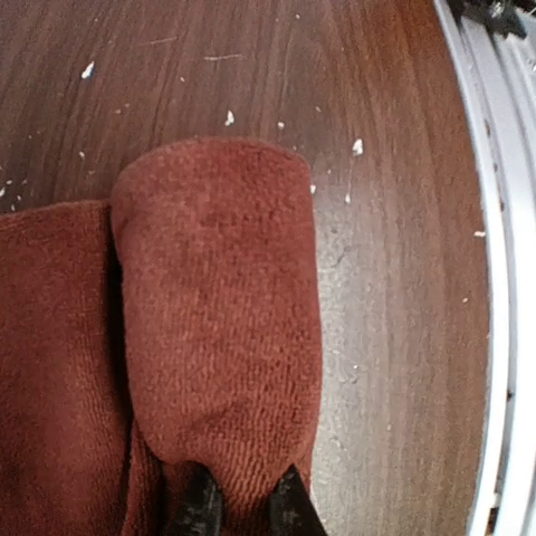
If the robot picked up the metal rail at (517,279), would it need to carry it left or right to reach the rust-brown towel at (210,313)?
Left.
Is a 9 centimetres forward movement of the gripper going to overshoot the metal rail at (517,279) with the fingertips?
Yes.
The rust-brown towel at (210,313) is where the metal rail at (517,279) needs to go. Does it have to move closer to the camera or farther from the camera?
Closer.
